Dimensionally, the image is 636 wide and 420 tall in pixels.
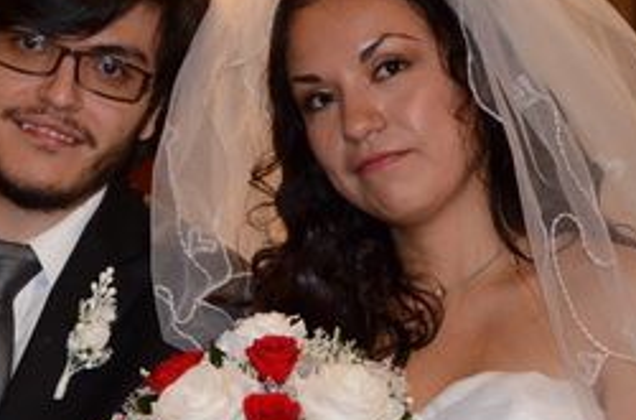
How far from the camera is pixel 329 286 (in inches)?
144

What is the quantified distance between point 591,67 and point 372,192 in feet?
1.08

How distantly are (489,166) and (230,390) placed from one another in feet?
3.10

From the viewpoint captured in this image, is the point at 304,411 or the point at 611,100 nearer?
the point at 304,411

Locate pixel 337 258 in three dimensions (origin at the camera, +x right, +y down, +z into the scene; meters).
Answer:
(0.03, 0.07, 3.70)

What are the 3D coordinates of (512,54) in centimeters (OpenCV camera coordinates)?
(25, -20, 339)

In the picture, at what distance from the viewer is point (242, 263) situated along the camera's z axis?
3733mm

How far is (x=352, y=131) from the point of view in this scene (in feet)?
11.1

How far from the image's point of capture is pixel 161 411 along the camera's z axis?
2.69 metres

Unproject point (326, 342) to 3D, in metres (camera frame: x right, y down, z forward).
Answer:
(0.01, 0.15, 2.86)

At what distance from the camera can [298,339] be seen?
9.13 feet

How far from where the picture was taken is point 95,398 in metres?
3.60

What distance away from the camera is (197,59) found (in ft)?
12.0

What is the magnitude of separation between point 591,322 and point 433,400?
0.28 meters

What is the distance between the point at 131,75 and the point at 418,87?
501mm

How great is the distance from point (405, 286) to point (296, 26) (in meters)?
0.40

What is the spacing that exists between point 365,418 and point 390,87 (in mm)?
849

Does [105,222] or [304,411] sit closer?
[304,411]

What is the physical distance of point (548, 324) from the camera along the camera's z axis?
11.2ft

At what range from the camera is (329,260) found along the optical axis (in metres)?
3.70
